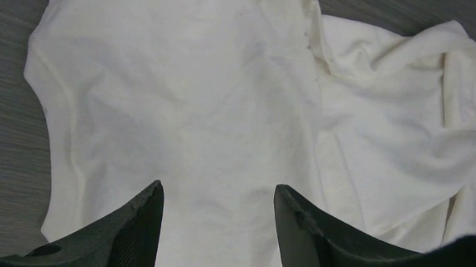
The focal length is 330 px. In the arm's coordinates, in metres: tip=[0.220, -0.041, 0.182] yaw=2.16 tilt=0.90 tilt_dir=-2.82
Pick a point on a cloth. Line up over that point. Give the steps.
Cloth: at (189, 68)
Spot straight below the gripper: (165, 164)
Error right in the picture ~ 0.022 m
Error up in the picture ~ 0.091 m
Picture right, in the arm's axes = (cos(yaw), sin(yaw)) = (cos(2.16), sin(2.16)) = (-0.556, 0.831)
Picture up, in the arm's axes = (-sin(yaw), cos(yaw)) = (-0.831, -0.556)
Move = error right * picture right + error up * picture up = 0.022 * (-0.556, 0.831) + 0.091 * (-0.831, -0.556) = (-0.088, -0.032) m
Goal = tip + move = (0.220, -0.041) + (-0.088, -0.032) = (0.132, -0.073) m
Length of the move = sqrt((-0.088)**2 + (-0.032)**2) = 0.094 m
Lined up already (within 0.02 m)? 0.094 >= 0.02, so no
